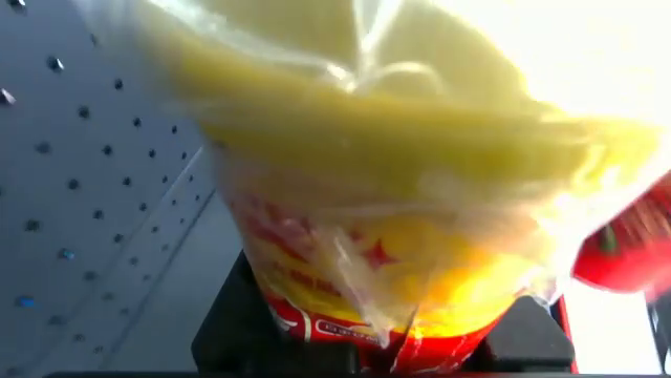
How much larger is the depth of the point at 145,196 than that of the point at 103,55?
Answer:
Approximately 5.1 centimetres.
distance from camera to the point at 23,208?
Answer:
Approximately 14.9 centimetres.
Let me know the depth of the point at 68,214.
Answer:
Approximately 17.1 centimetres.
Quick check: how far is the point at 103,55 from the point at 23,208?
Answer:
Approximately 8.1 centimetres.
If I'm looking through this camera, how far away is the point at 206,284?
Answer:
Approximately 25.0 centimetres.
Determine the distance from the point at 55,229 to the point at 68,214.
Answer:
Approximately 0.9 centimetres.
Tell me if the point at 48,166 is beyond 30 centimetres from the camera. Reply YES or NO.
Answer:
NO.
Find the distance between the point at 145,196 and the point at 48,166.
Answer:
Approximately 6.9 centimetres.
